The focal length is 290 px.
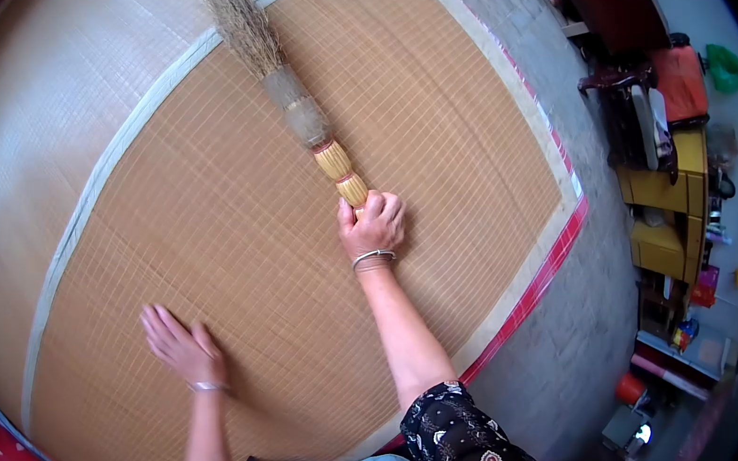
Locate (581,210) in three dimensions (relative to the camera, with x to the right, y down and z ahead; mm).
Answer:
(582, -58, 639)

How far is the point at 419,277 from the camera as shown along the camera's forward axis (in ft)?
1.628

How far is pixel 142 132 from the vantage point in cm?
28.2

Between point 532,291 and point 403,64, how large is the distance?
1.861 ft

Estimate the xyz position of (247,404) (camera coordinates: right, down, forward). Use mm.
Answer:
(-209, 310, 417)

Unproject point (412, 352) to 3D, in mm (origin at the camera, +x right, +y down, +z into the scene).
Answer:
(57, 153, 343)

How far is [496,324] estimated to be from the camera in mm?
565

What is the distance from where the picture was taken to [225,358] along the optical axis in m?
0.387

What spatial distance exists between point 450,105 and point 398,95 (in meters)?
0.101

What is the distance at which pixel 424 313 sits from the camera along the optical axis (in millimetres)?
506

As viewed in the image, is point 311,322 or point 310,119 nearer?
point 310,119

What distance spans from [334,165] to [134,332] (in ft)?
1.344

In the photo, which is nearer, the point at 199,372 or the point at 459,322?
the point at 199,372

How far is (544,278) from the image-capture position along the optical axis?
0.622 meters

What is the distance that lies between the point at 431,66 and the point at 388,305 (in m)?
0.390

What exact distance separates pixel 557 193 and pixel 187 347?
2.593ft

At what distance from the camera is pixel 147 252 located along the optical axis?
0.324 metres

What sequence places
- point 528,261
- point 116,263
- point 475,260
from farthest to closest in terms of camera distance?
point 528,261 → point 475,260 → point 116,263

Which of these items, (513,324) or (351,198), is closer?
(351,198)

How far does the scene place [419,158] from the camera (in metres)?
0.444

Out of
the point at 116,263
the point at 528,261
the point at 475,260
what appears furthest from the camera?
the point at 528,261

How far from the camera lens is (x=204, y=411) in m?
0.306

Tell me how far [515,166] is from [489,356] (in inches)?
17.26
